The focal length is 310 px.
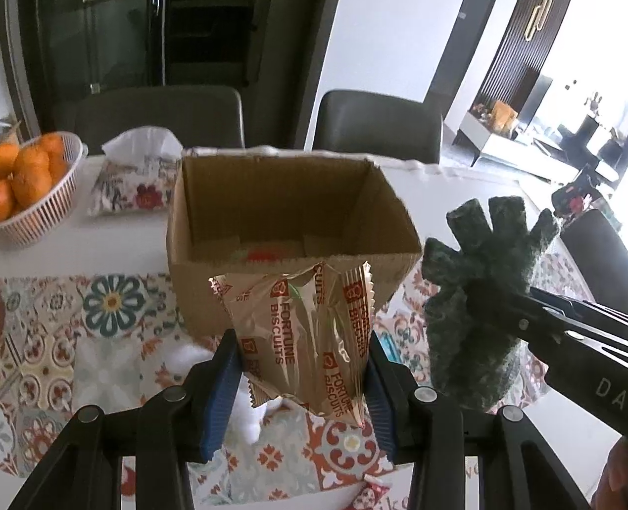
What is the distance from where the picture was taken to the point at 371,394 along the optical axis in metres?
0.089

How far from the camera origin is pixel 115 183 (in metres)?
0.382

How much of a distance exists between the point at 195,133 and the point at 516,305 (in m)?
0.596

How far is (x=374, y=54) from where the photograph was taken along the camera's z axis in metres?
1.172

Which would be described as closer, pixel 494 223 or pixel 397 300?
pixel 494 223

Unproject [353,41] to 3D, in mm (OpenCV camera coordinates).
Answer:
(185, -947, 1105)

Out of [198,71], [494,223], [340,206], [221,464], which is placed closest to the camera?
[494,223]

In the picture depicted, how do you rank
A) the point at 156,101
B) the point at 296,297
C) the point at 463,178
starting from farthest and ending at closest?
the point at 463,178 > the point at 156,101 > the point at 296,297

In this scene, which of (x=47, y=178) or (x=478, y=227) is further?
(x=47, y=178)

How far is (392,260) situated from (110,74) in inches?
60.97

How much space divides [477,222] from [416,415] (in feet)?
0.361

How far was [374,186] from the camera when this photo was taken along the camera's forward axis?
0.361 m

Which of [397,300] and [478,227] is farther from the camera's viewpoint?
[397,300]

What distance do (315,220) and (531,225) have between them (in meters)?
0.634

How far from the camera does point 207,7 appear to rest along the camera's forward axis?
2.011m

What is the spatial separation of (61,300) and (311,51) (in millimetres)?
1343

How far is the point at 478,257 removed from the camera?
14.1 cm

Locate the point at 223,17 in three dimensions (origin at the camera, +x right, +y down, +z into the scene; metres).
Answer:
(-0.814, -2.261, 2.132)

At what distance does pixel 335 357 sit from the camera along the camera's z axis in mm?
90

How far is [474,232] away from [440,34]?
1528mm

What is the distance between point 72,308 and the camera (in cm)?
30.5

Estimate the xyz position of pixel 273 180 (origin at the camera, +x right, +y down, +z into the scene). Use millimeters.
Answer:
(-47, -88, 350)

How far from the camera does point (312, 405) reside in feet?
0.305
